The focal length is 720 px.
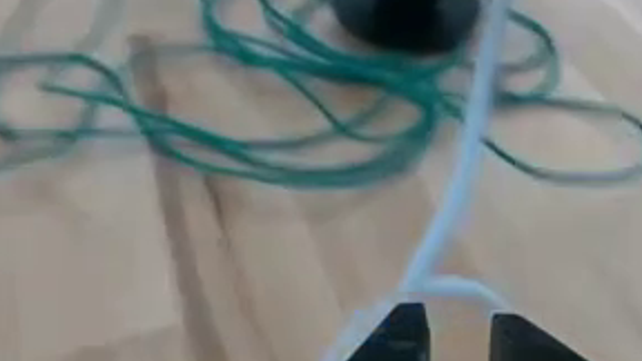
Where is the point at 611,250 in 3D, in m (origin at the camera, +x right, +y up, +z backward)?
(0.094, -0.023, -0.223)

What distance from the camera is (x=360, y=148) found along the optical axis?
0.268 metres

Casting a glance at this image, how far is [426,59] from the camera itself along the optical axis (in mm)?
305

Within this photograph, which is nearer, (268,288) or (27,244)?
(268,288)

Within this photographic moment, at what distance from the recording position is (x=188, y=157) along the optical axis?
269mm

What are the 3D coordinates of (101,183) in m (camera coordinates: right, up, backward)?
(-0.076, -0.002, -0.262)

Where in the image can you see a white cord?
[471,145]

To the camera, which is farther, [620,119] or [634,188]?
[620,119]

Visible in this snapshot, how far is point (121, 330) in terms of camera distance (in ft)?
0.701

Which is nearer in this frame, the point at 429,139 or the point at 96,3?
the point at 429,139

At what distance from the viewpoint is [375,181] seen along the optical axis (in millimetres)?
254

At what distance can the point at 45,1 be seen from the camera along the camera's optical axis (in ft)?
1.189

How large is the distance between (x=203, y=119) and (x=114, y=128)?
0.034 meters

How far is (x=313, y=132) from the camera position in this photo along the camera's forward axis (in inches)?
10.87

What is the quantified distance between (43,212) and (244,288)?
79 mm

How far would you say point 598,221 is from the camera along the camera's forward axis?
23.3 centimetres

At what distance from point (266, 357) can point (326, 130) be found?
0.102m

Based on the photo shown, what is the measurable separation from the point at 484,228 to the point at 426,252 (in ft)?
0.076
